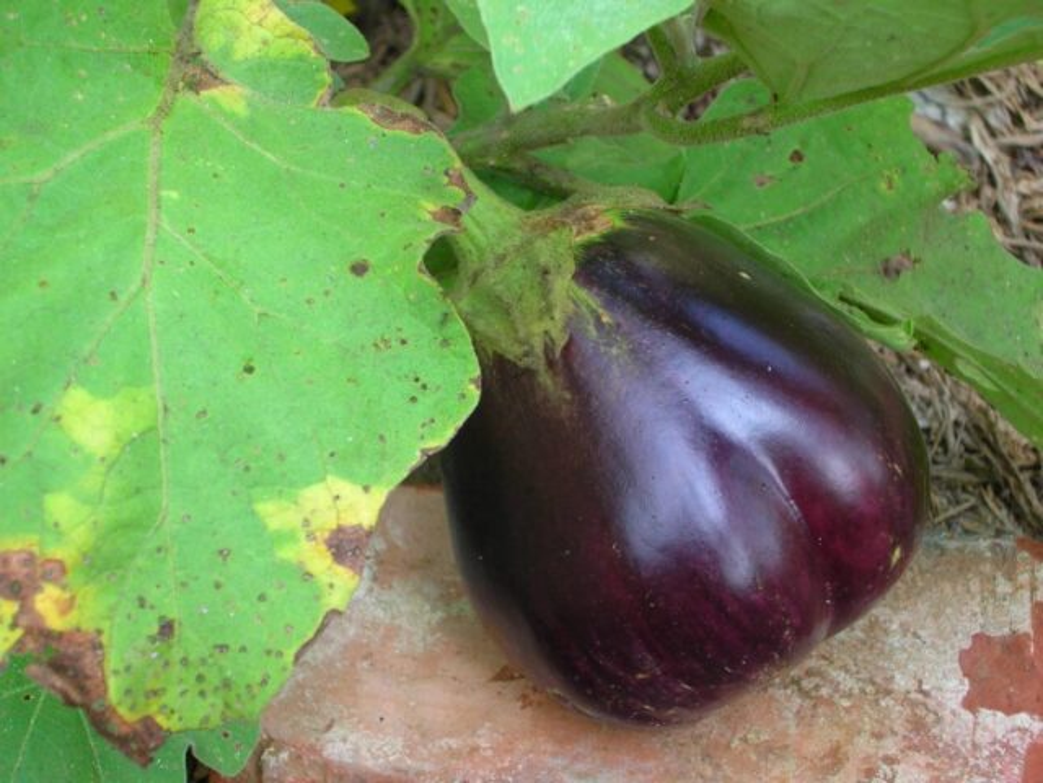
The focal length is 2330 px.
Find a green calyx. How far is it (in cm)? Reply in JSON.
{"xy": [525, 269], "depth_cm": 52.8}
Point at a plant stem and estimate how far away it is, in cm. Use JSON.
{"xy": [587, 116], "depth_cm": 57.2}
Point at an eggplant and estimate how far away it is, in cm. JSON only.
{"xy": [682, 478], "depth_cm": 50.7}
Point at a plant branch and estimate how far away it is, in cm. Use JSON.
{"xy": [763, 118], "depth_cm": 52.4}
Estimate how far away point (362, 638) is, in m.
0.596
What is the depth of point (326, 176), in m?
0.504
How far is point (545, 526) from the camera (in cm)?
51.6
